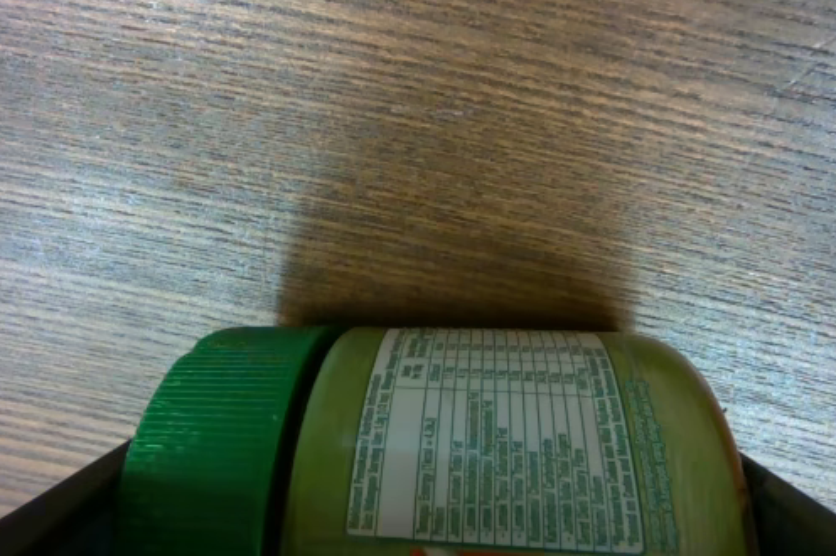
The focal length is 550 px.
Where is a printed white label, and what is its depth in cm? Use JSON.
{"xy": [494, 464], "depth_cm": 6.5}
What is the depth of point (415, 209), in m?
0.105
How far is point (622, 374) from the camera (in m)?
0.075
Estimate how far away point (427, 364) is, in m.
0.077
